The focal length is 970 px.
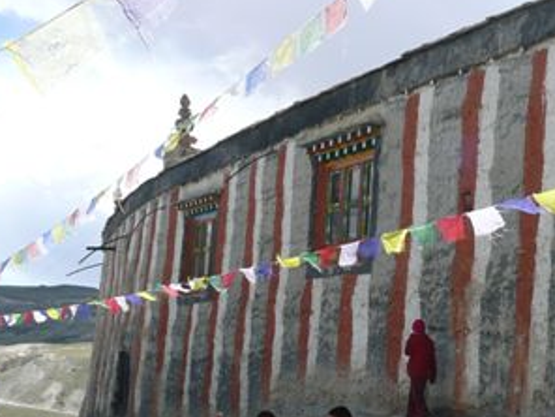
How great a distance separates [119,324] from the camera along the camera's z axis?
18959 millimetres

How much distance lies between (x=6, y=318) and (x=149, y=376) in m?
2.59

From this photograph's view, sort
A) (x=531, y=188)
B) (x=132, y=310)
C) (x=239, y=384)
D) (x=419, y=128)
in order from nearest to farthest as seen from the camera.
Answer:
(x=531, y=188), (x=419, y=128), (x=239, y=384), (x=132, y=310)

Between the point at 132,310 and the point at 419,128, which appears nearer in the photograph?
the point at 419,128

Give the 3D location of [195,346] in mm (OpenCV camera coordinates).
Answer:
(-1257, 2141, 15225)

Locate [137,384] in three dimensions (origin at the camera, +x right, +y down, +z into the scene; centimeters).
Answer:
(-241, 305, 1709)

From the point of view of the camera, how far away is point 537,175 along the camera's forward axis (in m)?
9.24

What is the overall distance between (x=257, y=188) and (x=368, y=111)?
289cm

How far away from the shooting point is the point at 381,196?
450 inches

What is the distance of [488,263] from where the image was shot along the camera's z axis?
964 cm

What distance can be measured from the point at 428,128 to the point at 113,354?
33.2 feet

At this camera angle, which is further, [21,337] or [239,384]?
[21,337]

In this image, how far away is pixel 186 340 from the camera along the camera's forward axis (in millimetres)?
15564

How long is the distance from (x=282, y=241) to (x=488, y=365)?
15.0 feet

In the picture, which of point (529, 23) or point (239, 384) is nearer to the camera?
point (529, 23)

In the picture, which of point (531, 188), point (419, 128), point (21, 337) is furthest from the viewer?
point (21, 337)

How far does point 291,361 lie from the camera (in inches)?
494

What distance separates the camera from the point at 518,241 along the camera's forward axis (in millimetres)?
9346

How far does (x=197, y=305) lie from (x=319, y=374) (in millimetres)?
3982

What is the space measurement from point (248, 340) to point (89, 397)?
7809 mm

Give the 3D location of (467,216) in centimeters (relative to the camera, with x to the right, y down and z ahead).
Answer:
(152, 6, 767)

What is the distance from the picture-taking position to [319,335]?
1205 cm
